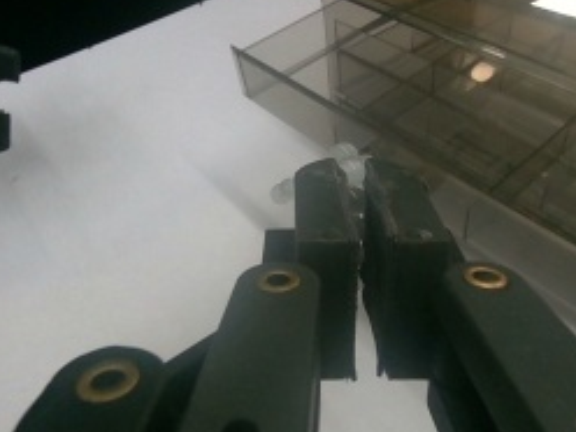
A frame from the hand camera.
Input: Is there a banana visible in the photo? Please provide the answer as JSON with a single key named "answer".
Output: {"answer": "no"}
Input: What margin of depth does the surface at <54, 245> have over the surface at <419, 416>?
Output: 10.2 centimeters
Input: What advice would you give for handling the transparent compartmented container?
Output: Handle it gently by its outer sides, as its thin, clear walls may crack under excessive force.
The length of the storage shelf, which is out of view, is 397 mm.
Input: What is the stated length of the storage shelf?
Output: 397 mm
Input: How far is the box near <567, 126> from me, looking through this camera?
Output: 20.1 centimeters
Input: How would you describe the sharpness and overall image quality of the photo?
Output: Somewhat soft, grainy and low-resolution
